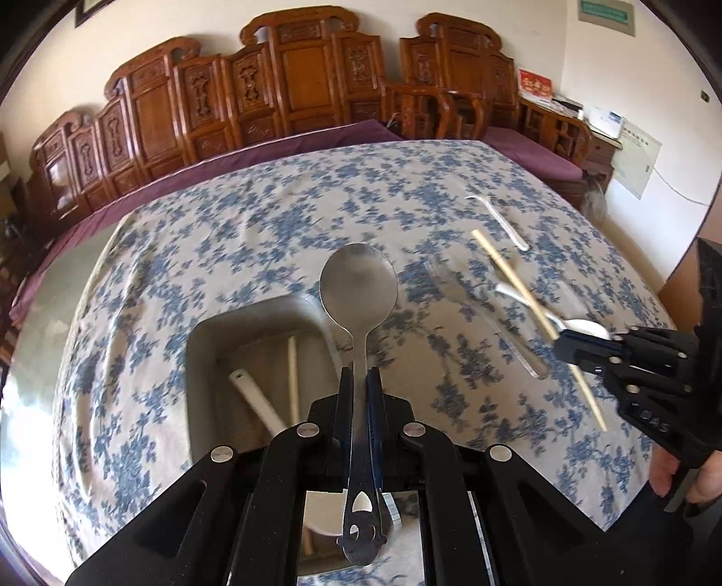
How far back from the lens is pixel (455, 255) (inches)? It's 13.1 in away.
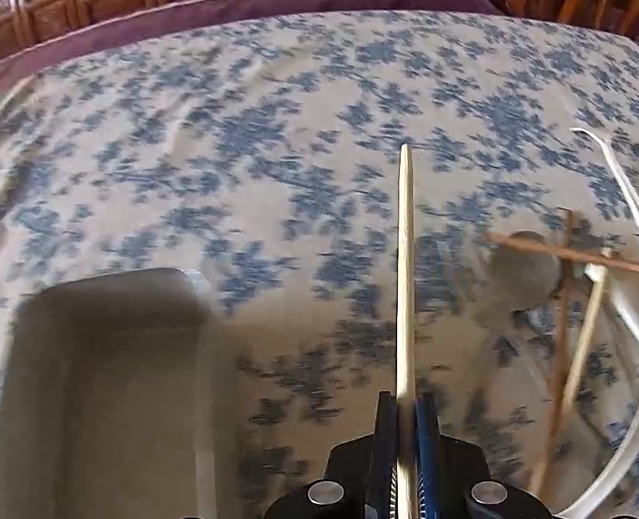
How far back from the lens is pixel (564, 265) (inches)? It's 9.7 in away.
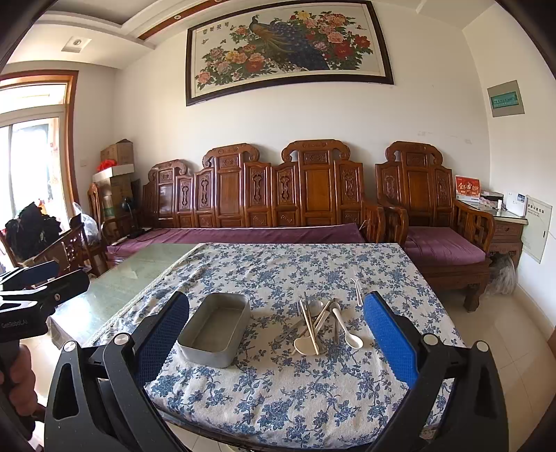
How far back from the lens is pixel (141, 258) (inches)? It's 37.4 in away.
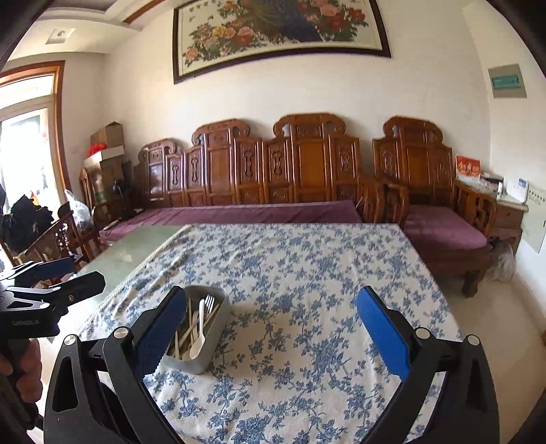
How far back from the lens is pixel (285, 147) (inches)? It's 56.6 in away.
